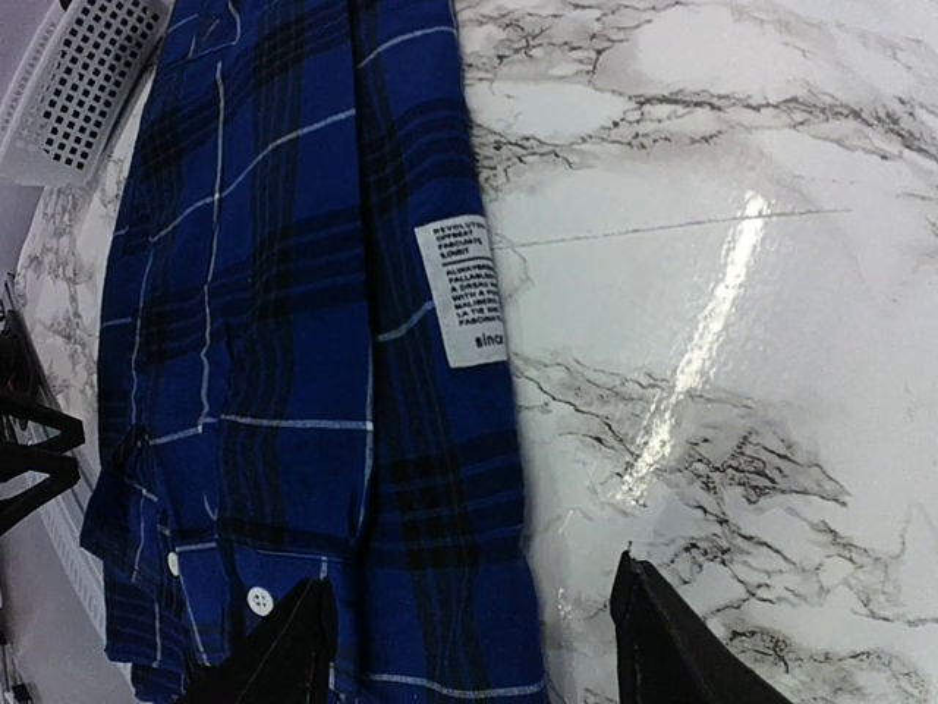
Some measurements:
Edge to edge, how wide is the white care label near 455,245?
2.1 centimetres.
What's the real length of the white care label near 455,245, longest dimension?
4.9 centimetres.
What's the spatial distance between the white care label near 455,245 and the white button near 258,597?
15.6 centimetres.
